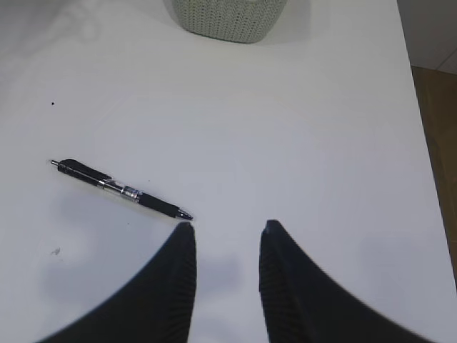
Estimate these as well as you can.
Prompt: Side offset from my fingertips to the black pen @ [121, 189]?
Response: Left 0.097 meters

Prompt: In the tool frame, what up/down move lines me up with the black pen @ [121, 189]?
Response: Down 0.094 meters

